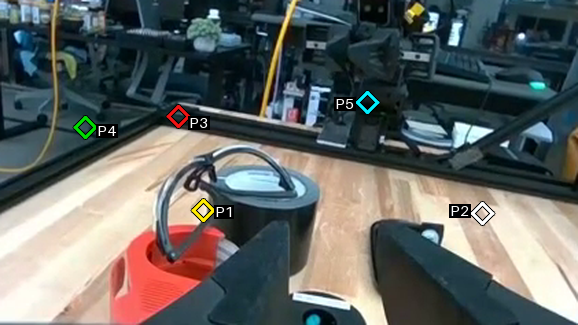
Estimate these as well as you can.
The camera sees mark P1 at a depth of 0.519 m.
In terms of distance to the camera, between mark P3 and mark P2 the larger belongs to mark P3.
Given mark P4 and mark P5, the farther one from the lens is mark P4.
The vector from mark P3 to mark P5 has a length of 0.341 m.
